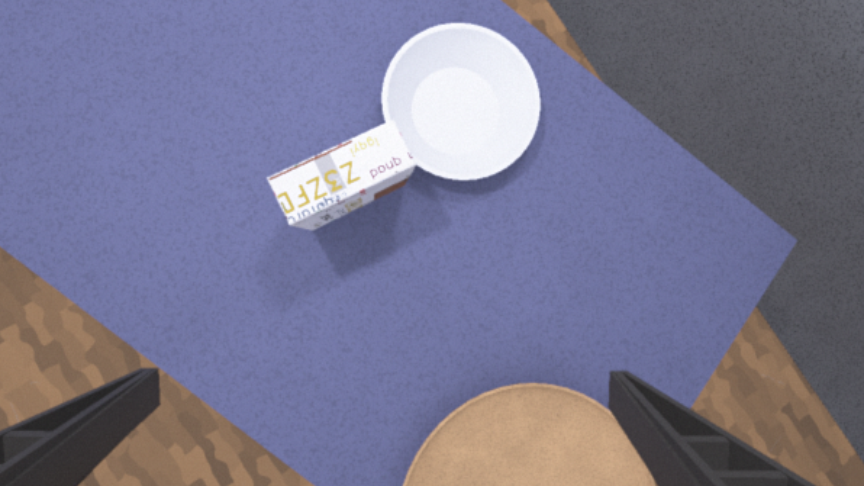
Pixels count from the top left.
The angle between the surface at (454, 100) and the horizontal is 0°.
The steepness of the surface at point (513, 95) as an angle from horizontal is 55°.
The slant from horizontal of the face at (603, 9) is 90°.
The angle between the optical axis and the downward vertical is 7°.
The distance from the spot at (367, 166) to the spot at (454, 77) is 16cm.
